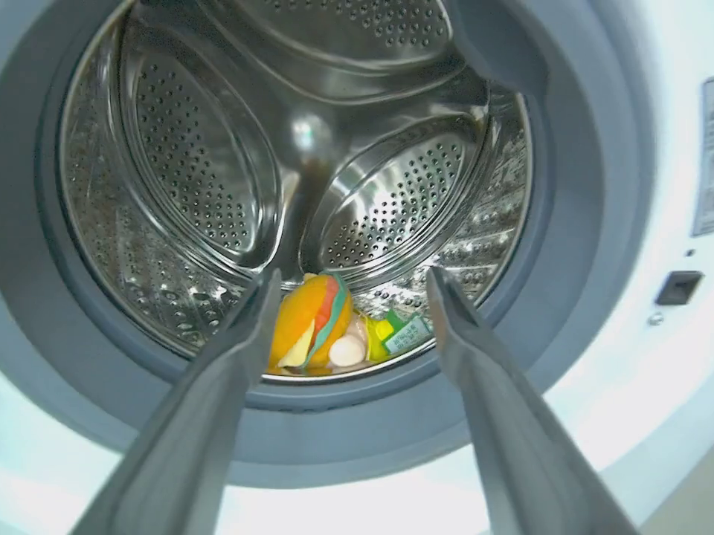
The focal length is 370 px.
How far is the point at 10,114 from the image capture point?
140mm

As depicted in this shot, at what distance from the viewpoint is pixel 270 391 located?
0.312 metres

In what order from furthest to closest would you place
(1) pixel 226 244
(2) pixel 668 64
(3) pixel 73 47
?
(1) pixel 226 244
(3) pixel 73 47
(2) pixel 668 64

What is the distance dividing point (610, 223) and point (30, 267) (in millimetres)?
300

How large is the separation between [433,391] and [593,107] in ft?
0.704

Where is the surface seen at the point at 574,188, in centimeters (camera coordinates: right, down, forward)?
(11.0, -4.0, 18.0)

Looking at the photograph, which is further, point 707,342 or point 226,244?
point 226,244

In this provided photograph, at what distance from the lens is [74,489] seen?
0.796ft

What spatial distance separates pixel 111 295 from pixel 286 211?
31.8 cm

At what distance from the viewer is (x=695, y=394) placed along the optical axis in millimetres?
219

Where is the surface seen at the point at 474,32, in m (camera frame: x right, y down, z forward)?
(0.049, -0.097, 0.144)

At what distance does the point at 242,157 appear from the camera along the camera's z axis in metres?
0.518

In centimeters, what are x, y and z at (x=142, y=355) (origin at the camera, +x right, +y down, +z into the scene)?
(-16.0, 6.6, 27.0)

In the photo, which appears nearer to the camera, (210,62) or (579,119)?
(579,119)

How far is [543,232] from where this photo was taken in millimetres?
213

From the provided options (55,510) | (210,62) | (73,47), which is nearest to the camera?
(73,47)

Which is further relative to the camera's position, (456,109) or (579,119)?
(456,109)

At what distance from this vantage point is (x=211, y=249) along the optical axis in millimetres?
569

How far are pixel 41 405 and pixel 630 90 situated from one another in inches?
13.03

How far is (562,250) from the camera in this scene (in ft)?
0.661

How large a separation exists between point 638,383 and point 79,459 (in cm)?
36.8

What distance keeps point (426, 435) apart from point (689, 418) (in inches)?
6.99

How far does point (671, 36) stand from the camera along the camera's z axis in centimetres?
13.3
